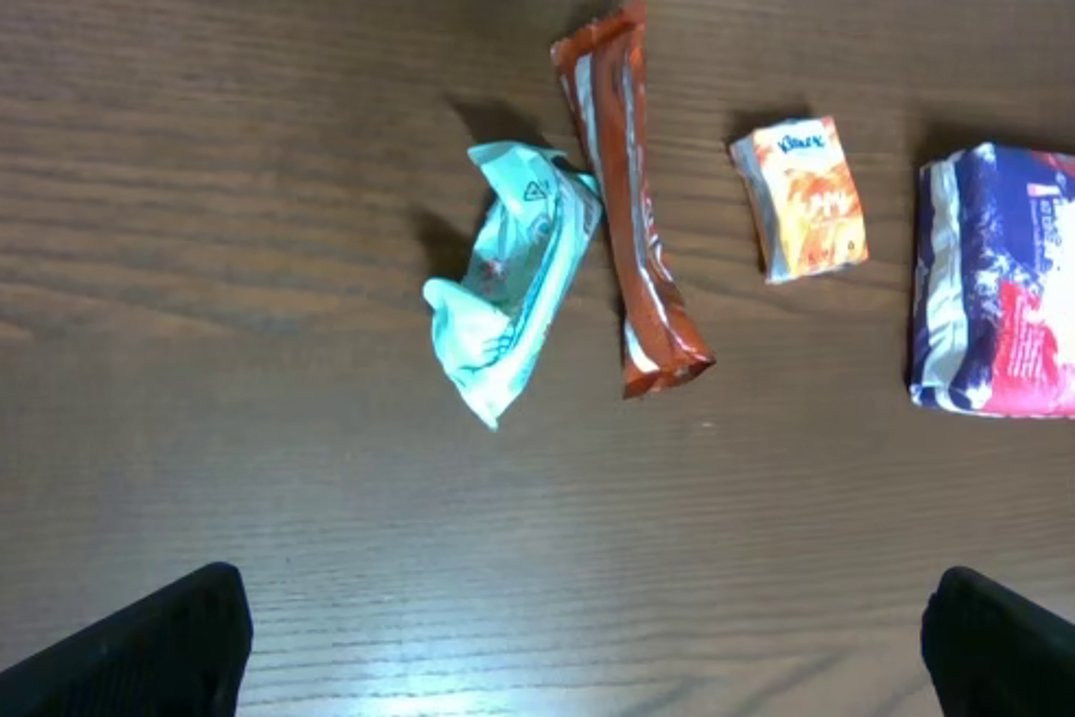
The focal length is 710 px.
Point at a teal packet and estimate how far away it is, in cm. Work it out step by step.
Location: (497, 309)
Edges: (449, 376), (550, 149)
Size in pixels = sqrt((550 - 449)**2 + (376 - 149)**2) = 248 px
Actual size ~ 10.4 cm
Depth = focal length * actual size / size in pixels = 710 * 10.4 / 248 = 29.8 cm
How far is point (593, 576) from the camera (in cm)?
34.1
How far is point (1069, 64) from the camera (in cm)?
42.6
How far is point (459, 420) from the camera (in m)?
0.326
